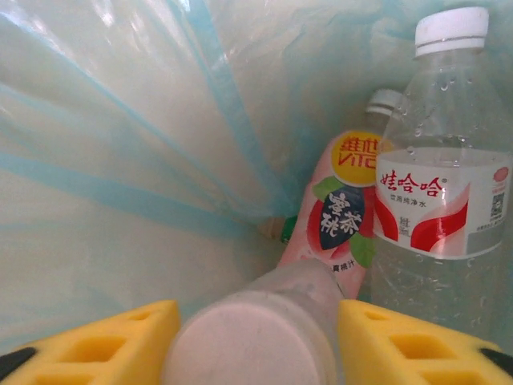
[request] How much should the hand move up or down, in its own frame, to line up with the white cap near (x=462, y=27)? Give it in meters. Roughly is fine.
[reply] up 0.08 meters
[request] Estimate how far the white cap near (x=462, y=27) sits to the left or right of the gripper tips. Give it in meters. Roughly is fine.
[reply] right 0.10 meters
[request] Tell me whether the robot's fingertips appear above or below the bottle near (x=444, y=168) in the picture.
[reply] below
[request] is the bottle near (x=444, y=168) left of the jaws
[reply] no
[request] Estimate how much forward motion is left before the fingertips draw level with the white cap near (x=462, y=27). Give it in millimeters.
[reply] about 106 millimeters
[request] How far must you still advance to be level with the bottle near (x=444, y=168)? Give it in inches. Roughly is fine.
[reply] about 3 inches
